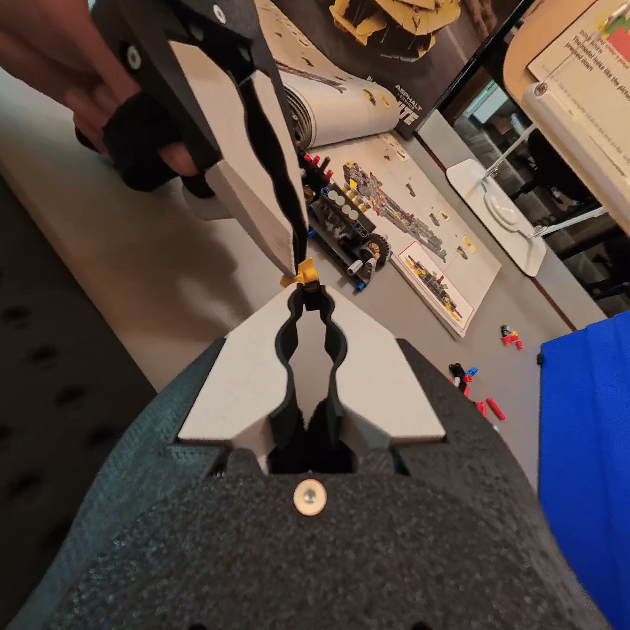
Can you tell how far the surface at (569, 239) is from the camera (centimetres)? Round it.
212 cm.
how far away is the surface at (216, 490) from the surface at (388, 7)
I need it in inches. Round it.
20 in.
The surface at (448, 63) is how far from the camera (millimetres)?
338 mm.
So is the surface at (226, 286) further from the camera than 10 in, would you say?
No.
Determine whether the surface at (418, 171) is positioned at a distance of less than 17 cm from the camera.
No.
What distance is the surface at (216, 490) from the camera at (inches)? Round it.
2 in.
